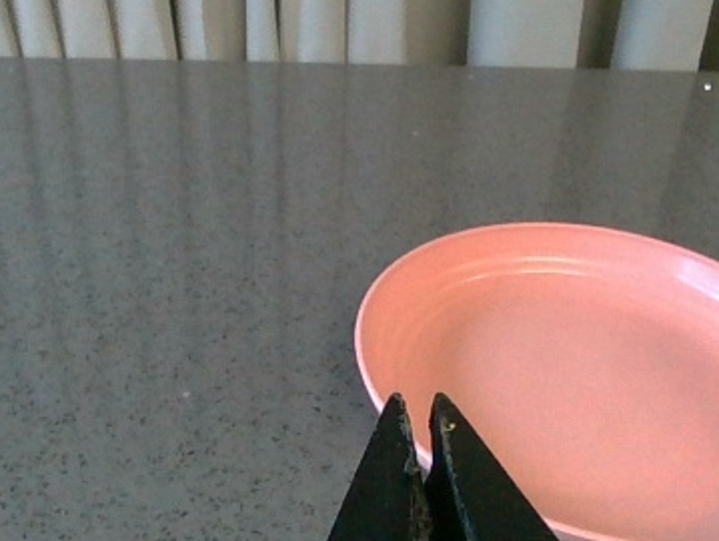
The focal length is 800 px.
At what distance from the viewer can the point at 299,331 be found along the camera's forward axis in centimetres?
36.7

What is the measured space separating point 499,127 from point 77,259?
0.327m

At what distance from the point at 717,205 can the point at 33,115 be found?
0.483m

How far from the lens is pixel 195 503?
0.918ft

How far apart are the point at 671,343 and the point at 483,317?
8.3 centimetres

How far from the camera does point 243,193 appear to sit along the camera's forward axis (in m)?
0.489

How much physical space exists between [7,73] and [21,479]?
0.494 metres

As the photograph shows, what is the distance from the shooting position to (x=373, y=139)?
1.864 feet

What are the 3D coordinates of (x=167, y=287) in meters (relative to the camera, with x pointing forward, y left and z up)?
(0.396, 0.096, -0.008)

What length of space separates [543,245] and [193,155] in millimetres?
251

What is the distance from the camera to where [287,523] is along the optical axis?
27.3 centimetres

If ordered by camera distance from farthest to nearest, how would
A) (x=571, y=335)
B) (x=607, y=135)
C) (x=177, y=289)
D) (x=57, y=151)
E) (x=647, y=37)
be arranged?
(x=647, y=37)
(x=607, y=135)
(x=57, y=151)
(x=177, y=289)
(x=571, y=335)

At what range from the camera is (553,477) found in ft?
0.959

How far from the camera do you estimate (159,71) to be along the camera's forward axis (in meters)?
0.687

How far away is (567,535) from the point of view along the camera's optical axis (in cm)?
24.5

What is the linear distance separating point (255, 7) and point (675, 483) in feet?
1.734

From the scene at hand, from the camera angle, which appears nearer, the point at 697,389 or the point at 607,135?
the point at 697,389

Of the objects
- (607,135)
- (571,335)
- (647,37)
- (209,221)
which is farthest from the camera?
(647,37)

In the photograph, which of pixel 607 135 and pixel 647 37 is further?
pixel 647 37

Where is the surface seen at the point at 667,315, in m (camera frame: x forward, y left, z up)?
(0.378, -0.143, -0.021)

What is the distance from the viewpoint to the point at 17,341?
0.355 metres

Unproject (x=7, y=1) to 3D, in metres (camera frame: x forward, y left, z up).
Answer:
(0.676, 0.308, 0.236)

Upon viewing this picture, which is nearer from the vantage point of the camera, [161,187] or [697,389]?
[697,389]
